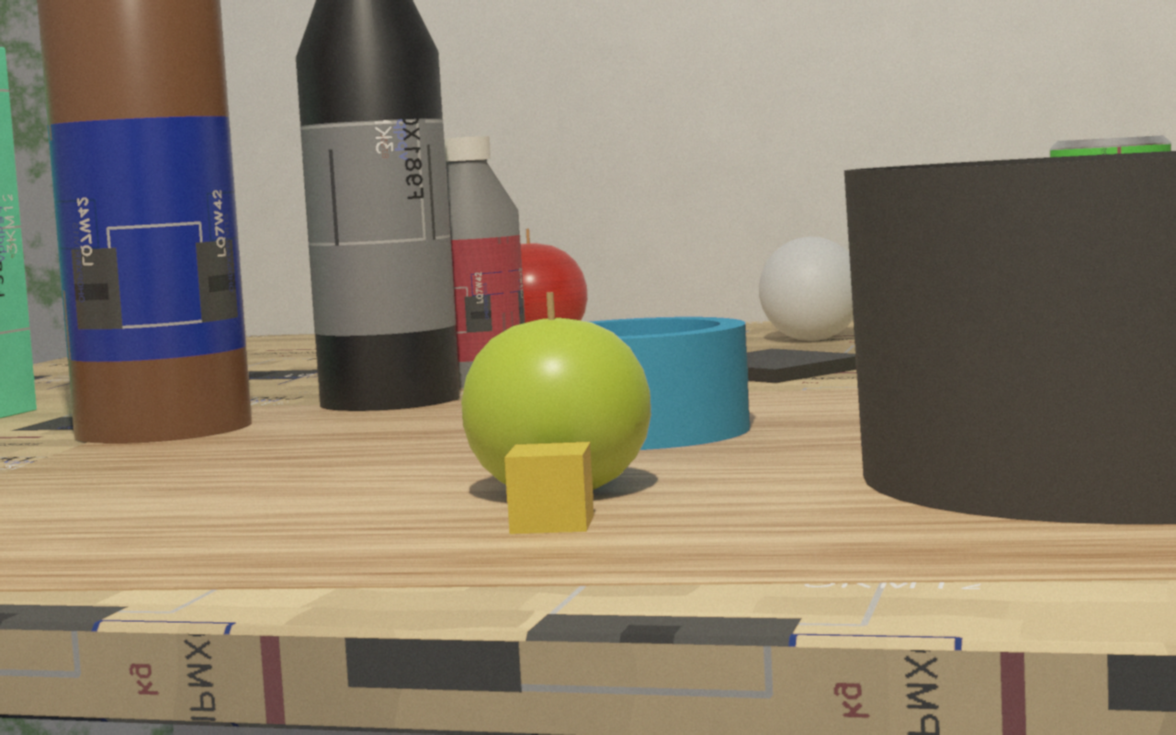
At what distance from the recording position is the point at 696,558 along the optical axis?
0.55 m

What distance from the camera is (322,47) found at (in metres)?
0.92

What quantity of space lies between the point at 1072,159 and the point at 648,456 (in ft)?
0.70

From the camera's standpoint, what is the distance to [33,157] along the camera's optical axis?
2.92 m

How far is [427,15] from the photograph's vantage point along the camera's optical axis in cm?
137.5

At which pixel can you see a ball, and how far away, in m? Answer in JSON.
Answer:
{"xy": [808, 288], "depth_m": 1.141}

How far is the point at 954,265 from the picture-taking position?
58.6 cm

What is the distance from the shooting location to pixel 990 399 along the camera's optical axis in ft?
1.92

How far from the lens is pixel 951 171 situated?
58.2 centimetres

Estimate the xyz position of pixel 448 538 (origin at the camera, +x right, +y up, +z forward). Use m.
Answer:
(-0.047, -0.057, 0.602)

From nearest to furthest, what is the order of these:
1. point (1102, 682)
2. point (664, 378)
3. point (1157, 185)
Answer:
point (1102, 682)
point (1157, 185)
point (664, 378)

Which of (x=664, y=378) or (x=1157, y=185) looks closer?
(x=1157, y=185)

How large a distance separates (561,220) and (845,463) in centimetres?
68.8

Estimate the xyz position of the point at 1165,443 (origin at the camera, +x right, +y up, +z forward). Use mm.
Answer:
(181, -24, 561)

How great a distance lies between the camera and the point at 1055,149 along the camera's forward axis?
3.307ft

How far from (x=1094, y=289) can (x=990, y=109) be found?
740mm

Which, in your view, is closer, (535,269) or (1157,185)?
(1157,185)

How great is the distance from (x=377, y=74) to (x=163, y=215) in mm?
137
